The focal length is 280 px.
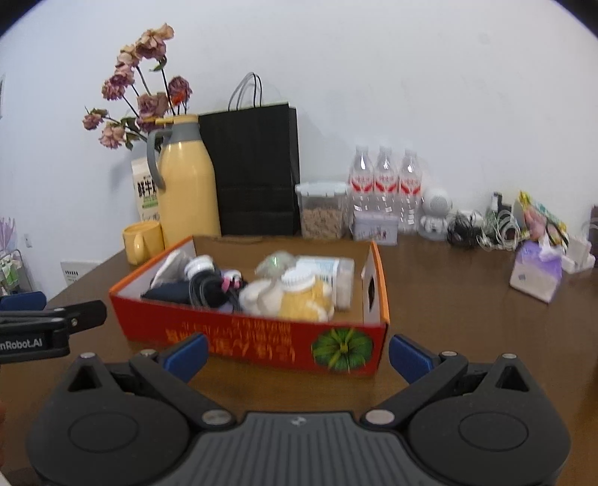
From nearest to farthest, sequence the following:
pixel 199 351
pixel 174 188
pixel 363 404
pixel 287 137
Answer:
pixel 199 351
pixel 363 404
pixel 174 188
pixel 287 137

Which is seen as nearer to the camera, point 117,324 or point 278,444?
point 278,444

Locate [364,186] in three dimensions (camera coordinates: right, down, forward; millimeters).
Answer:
(160, -206, 655)

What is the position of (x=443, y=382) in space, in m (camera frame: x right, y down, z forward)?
(0.041, 0.032, 0.068)

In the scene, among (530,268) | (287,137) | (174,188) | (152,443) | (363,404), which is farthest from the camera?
(287,137)

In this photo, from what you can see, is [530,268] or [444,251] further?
[444,251]

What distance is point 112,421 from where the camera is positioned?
4.5 centimetres

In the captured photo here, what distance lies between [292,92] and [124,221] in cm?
72.9

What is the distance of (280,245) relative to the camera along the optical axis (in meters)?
0.46

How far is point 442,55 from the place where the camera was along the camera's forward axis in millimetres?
503

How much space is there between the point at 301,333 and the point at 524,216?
0.74 m

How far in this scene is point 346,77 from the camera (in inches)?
23.05

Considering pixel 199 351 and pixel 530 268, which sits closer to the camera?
pixel 199 351

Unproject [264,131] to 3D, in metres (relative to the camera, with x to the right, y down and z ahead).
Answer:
(-0.083, -0.316, 0.579)

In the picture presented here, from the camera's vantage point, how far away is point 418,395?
0.06m

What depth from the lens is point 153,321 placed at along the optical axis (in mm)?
284

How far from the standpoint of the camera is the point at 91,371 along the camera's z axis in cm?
6.6

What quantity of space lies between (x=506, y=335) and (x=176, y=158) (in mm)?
660

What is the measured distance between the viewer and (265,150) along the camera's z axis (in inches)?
23.50

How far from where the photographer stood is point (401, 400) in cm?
6.2

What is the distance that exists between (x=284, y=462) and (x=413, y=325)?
338 millimetres

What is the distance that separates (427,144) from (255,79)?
1.612 ft

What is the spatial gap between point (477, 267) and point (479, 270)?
0.052 ft
